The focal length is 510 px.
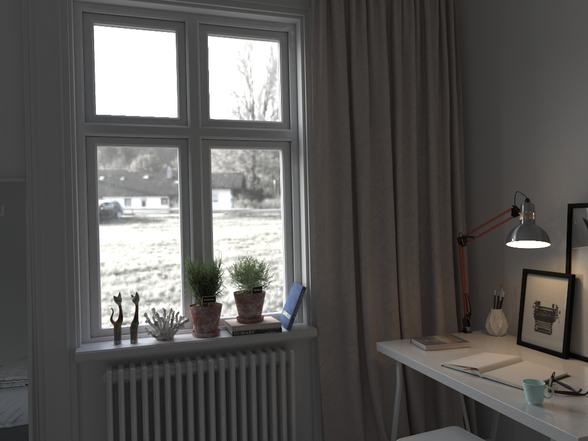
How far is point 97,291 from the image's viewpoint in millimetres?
2313

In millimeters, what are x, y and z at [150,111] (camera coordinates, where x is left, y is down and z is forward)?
(680, -511, 2416)

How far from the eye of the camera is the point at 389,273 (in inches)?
99.6

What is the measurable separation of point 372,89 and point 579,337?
4.72ft

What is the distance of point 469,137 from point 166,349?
1871 millimetres

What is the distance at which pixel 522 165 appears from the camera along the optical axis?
7.79ft

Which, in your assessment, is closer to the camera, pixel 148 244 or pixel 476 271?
pixel 148 244

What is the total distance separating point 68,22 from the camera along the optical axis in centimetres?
219

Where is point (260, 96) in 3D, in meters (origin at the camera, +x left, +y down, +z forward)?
(0.17, -0.62, 2.59)

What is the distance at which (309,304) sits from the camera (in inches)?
100

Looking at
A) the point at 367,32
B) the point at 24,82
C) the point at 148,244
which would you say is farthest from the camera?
the point at 367,32

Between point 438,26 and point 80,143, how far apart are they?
6.17 ft

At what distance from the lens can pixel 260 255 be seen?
2588 millimetres

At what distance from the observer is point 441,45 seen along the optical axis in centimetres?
268

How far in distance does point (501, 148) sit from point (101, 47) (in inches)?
77.3

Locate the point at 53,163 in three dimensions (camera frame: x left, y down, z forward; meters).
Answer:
(1.01, -0.23, 2.15)

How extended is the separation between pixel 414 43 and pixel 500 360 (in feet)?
5.24

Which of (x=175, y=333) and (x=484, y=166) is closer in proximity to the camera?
(x=175, y=333)

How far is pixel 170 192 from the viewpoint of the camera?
96.2 inches

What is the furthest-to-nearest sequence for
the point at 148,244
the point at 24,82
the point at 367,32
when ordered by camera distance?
1. the point at 367,32
2. the point at 148,244
3. the point at 24,82

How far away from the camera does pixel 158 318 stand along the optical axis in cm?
227

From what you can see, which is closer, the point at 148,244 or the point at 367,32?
the point at 148,244

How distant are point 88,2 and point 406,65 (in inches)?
61.1
